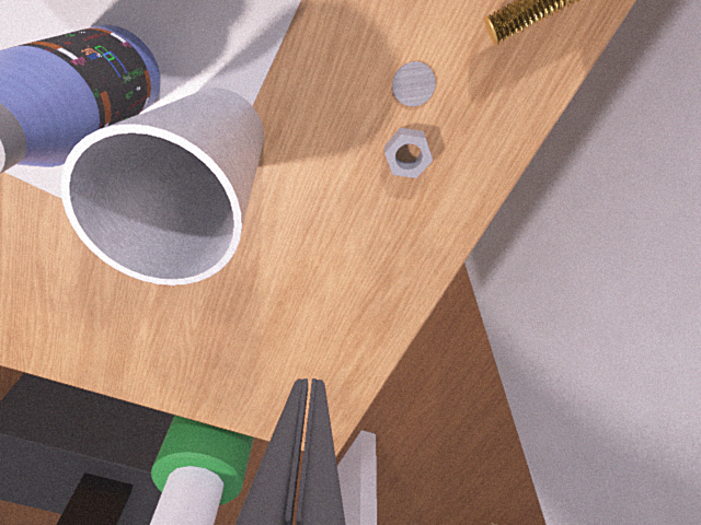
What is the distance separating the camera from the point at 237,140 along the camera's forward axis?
22.7 cm

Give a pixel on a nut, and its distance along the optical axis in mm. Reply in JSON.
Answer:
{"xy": [411, 165], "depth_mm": 296}

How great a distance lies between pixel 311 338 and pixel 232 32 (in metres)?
0.229

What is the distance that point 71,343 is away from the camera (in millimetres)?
400

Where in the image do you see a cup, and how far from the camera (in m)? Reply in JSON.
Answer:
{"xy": [167, 186], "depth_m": 0.267}

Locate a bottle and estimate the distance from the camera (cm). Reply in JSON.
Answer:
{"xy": [70, 92], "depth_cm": 19.8}

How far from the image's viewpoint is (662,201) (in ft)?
1.746

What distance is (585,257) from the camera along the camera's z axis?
24.57 inches

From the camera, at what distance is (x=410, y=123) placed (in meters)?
0.289

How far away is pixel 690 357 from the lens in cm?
43.5

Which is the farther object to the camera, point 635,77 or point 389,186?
point 635,77

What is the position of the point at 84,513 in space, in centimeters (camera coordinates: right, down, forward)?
(-84.5, 80.0, 150.7)

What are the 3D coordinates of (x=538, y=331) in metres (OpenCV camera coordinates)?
(0.264, 0.098, 0.664)

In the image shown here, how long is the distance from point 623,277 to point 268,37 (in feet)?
1.576

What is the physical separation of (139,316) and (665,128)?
61.3 centimetres

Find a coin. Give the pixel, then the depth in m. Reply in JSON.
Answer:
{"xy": [413, 83], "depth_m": 0.275}

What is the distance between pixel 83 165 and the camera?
20.0 cm

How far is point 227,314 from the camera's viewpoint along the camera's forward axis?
0.376 meters

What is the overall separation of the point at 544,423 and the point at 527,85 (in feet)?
1.497

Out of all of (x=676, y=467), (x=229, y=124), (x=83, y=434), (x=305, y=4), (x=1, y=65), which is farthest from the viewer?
(x=83, y=434)

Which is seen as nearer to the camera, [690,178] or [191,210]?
[191,210]
